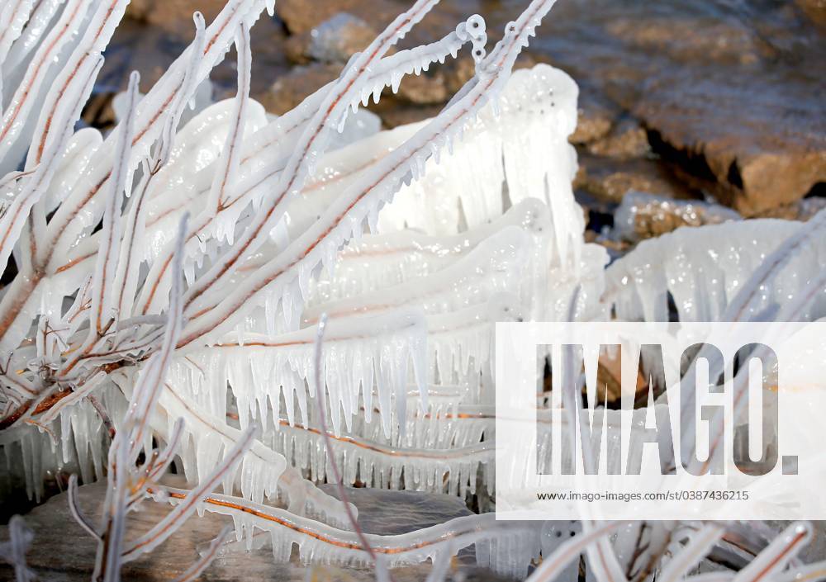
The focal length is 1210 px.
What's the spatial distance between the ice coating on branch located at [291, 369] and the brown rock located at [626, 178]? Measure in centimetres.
It comes to 114.7 centimetres.
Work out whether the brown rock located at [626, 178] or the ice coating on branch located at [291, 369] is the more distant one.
Probably the brown rock.
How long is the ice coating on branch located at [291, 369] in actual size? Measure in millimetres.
It's 235 millimetres long.
